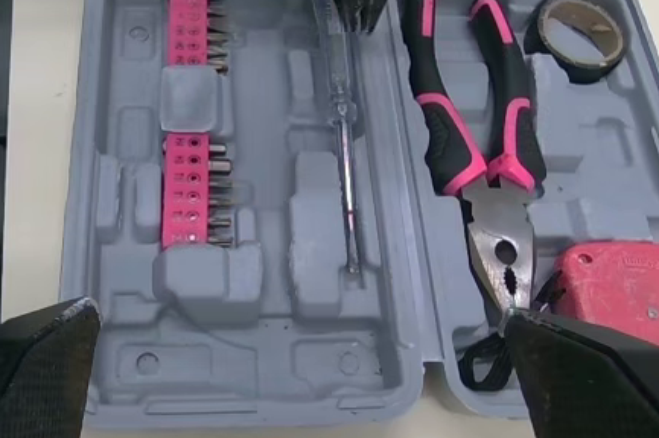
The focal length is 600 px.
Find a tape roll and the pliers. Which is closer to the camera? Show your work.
Tape roll: at (560, 12), depth: about 27.0 cm
Pliers: at (496, 183), depth: about 23.1 cm
Compare the depths: 23.1 < 27.0
Answer: pliers
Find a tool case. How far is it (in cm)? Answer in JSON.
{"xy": [253, 332], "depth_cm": 21.2}
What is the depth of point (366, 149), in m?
0.229
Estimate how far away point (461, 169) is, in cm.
22.7
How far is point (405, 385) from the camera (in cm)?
19.3
